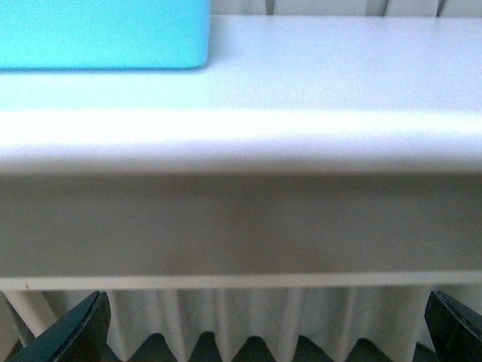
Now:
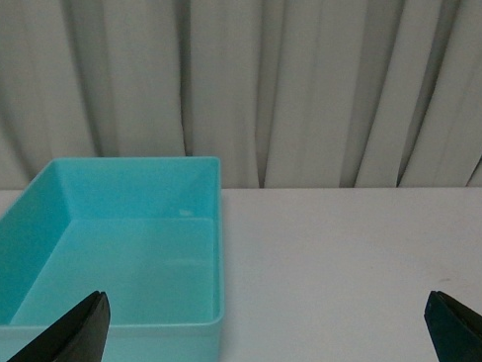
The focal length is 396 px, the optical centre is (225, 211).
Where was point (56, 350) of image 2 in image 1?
on the gripper
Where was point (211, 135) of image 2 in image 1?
hidden
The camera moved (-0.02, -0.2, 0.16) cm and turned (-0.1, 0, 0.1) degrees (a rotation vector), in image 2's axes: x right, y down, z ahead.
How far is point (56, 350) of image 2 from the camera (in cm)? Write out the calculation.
Match in image 1: it moves with the camera, so can't triangulate
Estimated depth ~ 7.6 cm
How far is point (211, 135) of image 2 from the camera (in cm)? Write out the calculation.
Match in image 1: hidden, so can't triangulate
Estimated depth ~ 61.0 cm
